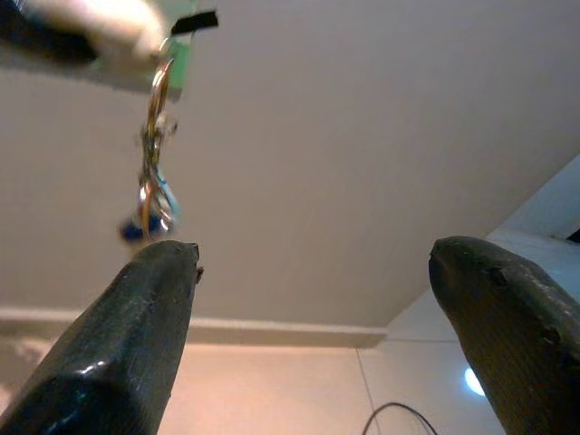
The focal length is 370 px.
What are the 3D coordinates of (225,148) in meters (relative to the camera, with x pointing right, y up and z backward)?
(-0.090, 0.093, -0.502)

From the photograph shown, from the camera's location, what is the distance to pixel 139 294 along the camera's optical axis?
2.66 inches

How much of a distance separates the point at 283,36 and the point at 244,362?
29.02 inches

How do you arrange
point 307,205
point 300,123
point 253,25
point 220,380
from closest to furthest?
point 253,25, point 300,123, point 307,205, point 220,380

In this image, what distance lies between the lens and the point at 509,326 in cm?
7.0

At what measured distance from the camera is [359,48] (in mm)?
429

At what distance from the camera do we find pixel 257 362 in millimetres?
891

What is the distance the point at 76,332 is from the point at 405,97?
49.2cm

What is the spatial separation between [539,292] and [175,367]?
2.98 inches

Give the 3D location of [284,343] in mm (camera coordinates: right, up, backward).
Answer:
(-16, -322, -923)

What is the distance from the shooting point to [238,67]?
0.426 metres

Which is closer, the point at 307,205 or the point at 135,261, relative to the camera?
the point at 135,261

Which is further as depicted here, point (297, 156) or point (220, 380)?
point (220, 380)

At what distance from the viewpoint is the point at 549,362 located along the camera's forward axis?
61 millimetres

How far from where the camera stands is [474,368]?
8.4 cm

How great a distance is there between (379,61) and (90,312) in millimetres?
453

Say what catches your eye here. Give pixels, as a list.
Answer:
- hanging keys (151, 187)

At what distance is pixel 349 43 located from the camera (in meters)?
0.422
